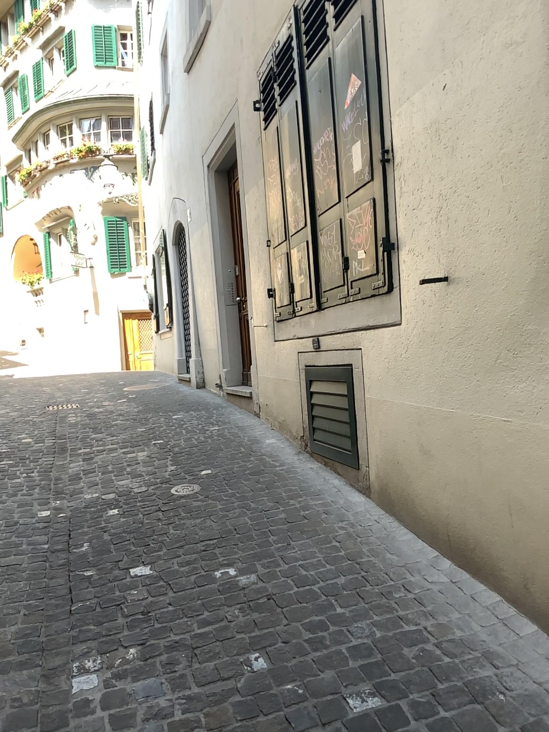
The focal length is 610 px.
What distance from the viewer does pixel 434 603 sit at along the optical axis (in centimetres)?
240

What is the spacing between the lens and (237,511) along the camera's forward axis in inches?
137

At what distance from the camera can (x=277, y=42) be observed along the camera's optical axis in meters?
4.61

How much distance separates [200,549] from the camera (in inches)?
119

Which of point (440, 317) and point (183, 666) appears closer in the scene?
point (183, 666)

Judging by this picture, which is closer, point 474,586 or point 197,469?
point 474,586

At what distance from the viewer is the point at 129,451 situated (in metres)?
4.92

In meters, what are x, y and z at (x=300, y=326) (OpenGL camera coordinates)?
(0.18, 0.28, -4.46)

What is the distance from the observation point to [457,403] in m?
2.56

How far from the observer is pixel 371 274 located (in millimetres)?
3268

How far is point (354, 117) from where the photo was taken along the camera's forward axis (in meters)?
3.31

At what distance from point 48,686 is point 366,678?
1075 millimetres

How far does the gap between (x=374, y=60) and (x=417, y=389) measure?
1.66 meters

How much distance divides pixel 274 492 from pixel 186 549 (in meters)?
0.87

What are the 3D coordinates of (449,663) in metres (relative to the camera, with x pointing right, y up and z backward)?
(0.58, -1.00, -2.05)

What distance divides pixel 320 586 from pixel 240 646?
1.63ft

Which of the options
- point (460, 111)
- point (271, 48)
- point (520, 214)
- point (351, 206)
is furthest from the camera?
point (271, 48)

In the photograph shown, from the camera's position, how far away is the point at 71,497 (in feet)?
12.8

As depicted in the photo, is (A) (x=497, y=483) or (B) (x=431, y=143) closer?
(A) (x=497, y=483)

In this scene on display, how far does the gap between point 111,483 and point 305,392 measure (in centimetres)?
150

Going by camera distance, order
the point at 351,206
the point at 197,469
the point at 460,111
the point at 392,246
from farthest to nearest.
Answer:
the point at 197,469
the point at 351,206
the point at 392,246
the point at 460,111

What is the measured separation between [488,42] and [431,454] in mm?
1680

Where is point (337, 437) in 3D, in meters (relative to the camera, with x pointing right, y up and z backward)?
(0.40, -0.48, -3.97)
